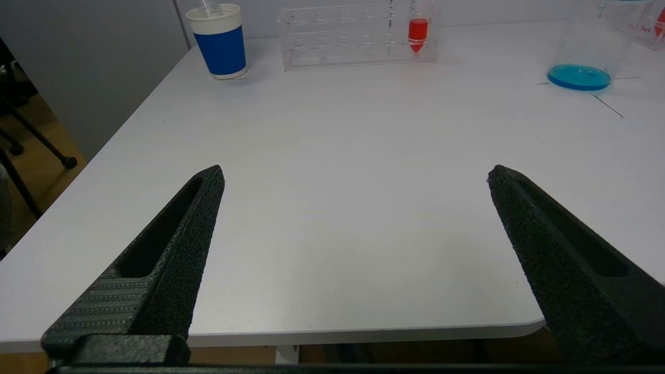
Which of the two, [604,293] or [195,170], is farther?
[195,170]

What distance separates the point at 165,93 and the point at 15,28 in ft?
1.615

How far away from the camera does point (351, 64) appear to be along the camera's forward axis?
53.7cm

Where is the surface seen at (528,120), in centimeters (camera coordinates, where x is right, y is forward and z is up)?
(22.7, 37.9, 7.3)

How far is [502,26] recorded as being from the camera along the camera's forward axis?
0.626 meters

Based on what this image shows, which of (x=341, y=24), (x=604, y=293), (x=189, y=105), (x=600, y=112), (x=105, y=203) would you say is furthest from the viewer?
(x=341, y=24)

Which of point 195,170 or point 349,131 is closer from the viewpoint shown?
point 195,170

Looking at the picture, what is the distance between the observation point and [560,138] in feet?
1.146

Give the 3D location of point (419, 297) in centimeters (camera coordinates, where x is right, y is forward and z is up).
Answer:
(6.1, 22.5, -7.6)

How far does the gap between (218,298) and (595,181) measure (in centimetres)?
33.2

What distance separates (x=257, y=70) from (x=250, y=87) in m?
0.064

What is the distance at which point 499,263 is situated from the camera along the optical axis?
241 mm

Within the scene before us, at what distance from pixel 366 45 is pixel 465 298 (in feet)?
1.470

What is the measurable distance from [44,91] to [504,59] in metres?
1.013

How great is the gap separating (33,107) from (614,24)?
116.96 inches

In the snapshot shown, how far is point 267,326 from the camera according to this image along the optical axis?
21.8cm

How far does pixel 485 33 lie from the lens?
60.8 cm

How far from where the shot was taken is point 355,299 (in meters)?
0.227

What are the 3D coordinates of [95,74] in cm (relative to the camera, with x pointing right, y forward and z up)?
(-53.8, 76.5, 25.4)

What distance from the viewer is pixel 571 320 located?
7.8cm

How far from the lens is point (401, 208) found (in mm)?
289

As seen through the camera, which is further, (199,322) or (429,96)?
(429,96)

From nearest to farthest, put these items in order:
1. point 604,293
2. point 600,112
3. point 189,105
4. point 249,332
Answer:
point 604,293 → point 249,332 → point 600,112 → point 189,105
